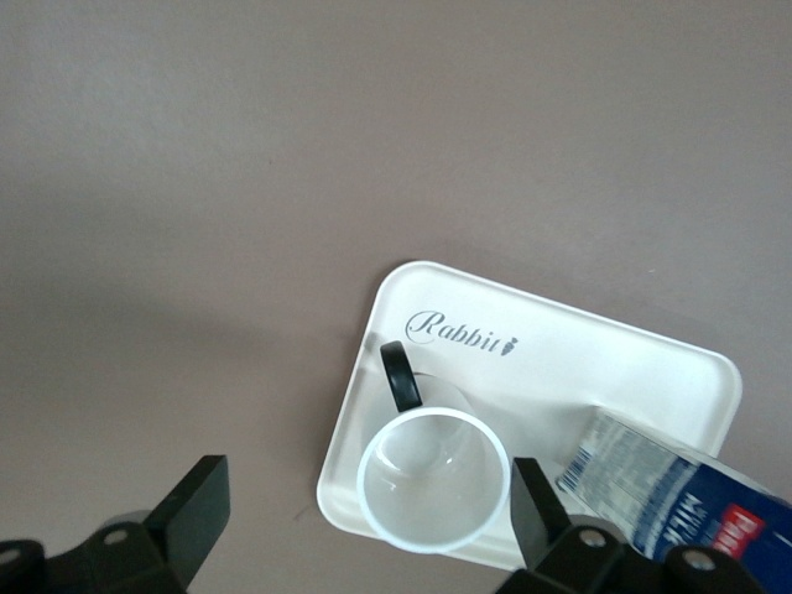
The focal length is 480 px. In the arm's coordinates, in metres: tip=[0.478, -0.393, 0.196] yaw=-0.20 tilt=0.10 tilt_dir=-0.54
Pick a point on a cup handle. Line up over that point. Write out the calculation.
Cup handle: at (394, 358)
Going straight down, the gripper lands at: (362, 354)
Error right in the picture ≈ 0.020 m
Error up in the picture ≈ 0.009 m
Picture right, in the arm's axes = (cos(yaw), sin(yaw)) = (cos(-0.20), sin(-0.20)) = (0.980, -0.199)
Picture up, in the arm's axes = (-sin(yaw), cos(yaw)) = (0.199, 0.980)
Move = error right × picture right + error up × picture up = 0.020 × (0.980, -0.199) + 0.009 × (0.199, 0.980) = (0.021, 0.005) m
New position = tip + move = (0.478, -0.393) + (0.021, 0.005) = (0.499, -0.388) m
Distance to move = √(0.021² + 0.005²) = 0.022 m
Already lined up (within 0.02 m)? 0.022 ≥ 0.02, so no
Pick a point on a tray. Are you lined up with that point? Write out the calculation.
Tray: at (535, 361)
Going straight down, the gripper lands at: (362, 354)
Error right in the picture ≈ 0.137 m
Error up in the picture ≈ -0.014 m
Picture right, in the arm's axes = (cos(yaw), sin(yaw)) = (cos(-0.20), sin(-0.20)) = (0.980, -0.199)
Picture up, in the arm's axes = (-sin(yaw), cos(yaw)) = (0.199, 0.980)
Move = error right × picture right + error up × picture up = 0.137 × (0.980, -0.199) + (-0.014) × (0.199, 0.980) = (0.131, -0.041) m
New position = tip + move = (0.478, -0.393) + (0.131, -0.041) = (0.609, -0.434) m
Distance to move = √(0.131² + (-0.041)²) = 0.137 m
Lined up (within 0.02 m)? 0.137 ≥ 0.02, so no
